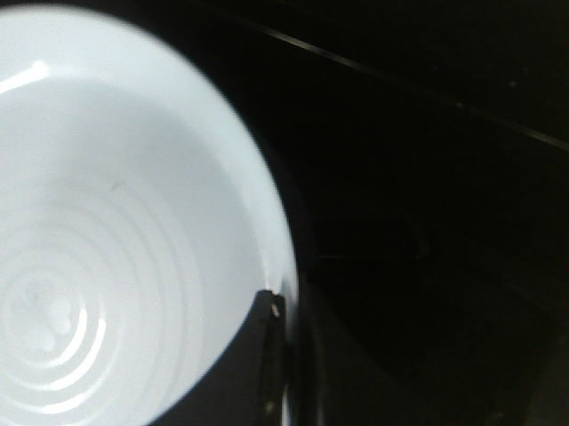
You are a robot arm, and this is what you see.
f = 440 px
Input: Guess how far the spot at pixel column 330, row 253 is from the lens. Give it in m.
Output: 0.14 m
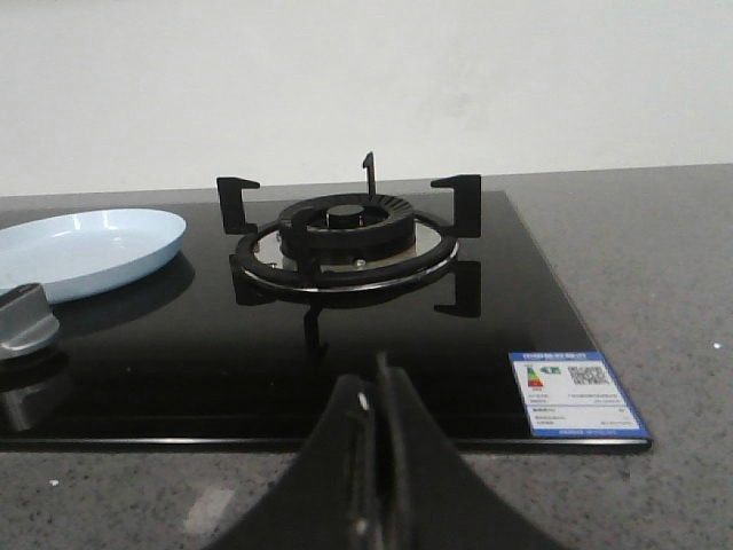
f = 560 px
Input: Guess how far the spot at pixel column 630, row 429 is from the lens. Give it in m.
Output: 0.23 m
